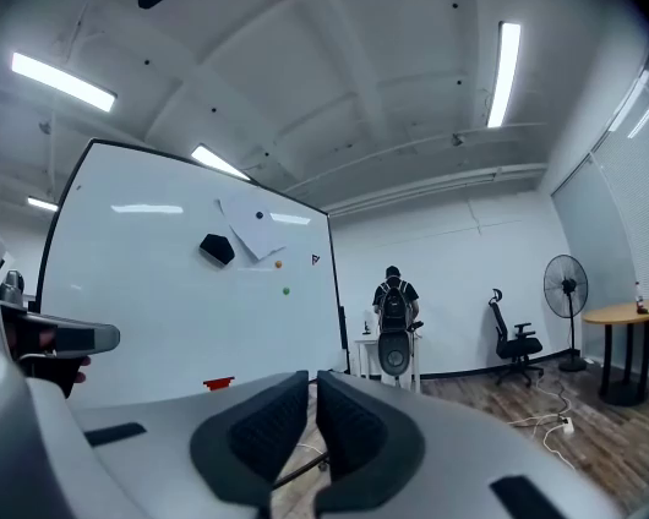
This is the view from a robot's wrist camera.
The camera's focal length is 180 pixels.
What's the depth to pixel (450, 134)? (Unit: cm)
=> About 196.4 centimetres.
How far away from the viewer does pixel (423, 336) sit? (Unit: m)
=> It's roughly 2.525 metres from the lens.
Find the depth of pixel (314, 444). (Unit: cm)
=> 114.5 centimetres.
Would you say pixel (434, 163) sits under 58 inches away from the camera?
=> No.
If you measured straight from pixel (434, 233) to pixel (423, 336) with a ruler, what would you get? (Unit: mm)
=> About 1644 millimetres.
